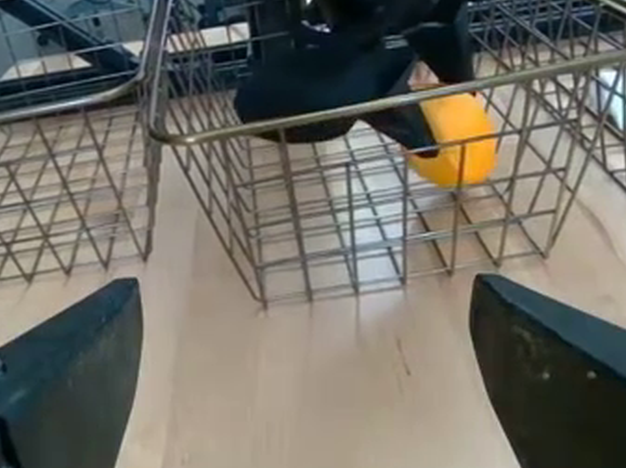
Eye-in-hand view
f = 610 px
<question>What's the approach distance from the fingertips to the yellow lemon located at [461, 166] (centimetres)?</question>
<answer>Roughly 21.9 centimetres.</answer>
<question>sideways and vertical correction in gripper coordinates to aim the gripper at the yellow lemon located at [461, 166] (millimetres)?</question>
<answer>Go 105 millimetres to the right and 40 millimetres down.</answer>
